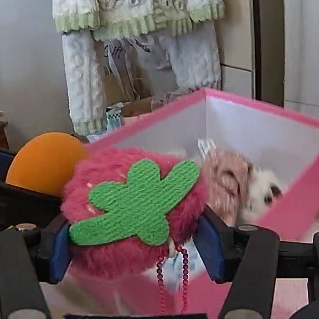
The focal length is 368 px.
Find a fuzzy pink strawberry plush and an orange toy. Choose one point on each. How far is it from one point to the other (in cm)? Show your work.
Fuzzy pink strawberry plush: at (134, 215), depth ≈ 12.4 cm
Orange toy: at (45, 159), depth ≈ 17.6 cm
Gap in the image plane ≈ 4.6 cm
Depth gap = 17.6 − 12.4 = 5.2 cm
Straight-line distance = √(gap in the image plane² + depth gap²) = √(4.6² + 5.2²) = 6.9 cm
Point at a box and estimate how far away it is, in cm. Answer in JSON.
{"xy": [271, 117], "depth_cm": 43.3}
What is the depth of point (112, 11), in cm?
101.4
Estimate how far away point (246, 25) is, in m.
1.197
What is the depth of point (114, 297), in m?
0.283
